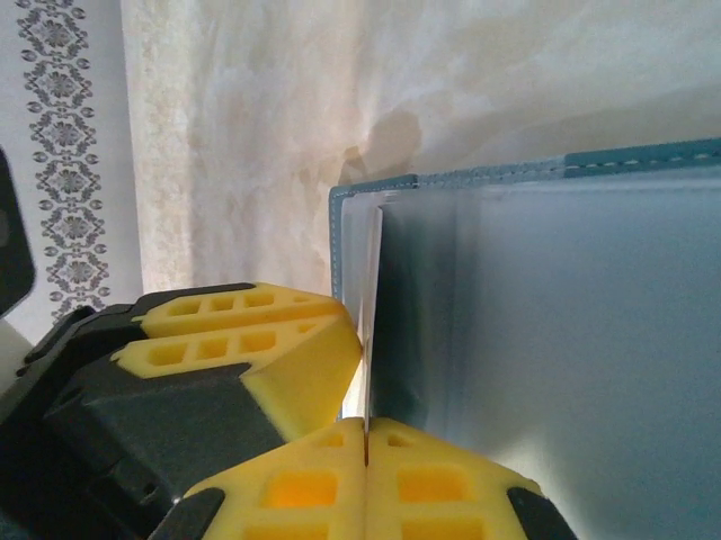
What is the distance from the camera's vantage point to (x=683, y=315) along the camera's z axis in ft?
0.224

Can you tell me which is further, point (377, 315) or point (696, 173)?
point (377, 315)

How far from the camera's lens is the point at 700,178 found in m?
0.068

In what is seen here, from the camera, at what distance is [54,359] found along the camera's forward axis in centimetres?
12.0

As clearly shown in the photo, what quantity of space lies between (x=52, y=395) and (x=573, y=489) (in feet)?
0.415

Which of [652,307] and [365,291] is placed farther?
[365,291]

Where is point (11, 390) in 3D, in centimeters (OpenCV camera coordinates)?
(-8.9, 3.0, 11.2)

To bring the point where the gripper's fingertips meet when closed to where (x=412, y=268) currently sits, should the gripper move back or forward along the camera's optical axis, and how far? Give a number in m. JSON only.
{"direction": "forward", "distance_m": 0.032}

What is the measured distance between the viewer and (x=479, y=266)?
10.4cm

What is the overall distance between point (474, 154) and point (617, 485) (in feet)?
0.255

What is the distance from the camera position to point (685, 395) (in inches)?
2.76

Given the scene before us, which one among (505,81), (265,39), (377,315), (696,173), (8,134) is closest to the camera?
(696,173)

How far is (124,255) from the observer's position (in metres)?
0.611

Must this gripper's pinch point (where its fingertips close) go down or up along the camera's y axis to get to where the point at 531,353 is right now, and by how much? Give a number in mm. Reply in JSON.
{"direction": "up", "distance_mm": 19}

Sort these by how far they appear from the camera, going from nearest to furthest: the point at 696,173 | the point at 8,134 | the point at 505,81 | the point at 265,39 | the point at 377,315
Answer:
the point at 696,173, the point at 505,81, the point at 377,315, the point at 265,39, the point at 8,134

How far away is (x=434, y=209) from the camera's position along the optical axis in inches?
4.63

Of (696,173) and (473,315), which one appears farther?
(473,315)

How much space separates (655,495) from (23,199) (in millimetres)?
678

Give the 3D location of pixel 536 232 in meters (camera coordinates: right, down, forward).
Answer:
(0.036, -0.009, 0.091)

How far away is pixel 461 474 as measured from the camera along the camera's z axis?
68 mm

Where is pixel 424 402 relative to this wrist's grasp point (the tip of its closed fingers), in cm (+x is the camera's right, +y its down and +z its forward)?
(1.8, 0.2, 3.5)

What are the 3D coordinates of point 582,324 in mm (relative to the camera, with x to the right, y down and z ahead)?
(42, 9, 83)

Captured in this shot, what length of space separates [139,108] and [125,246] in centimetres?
21.3

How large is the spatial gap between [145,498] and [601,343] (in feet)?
0.376

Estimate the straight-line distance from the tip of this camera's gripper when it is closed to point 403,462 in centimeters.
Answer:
2.4

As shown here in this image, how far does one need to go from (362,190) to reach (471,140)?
0.048 m

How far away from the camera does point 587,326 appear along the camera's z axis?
0.082m
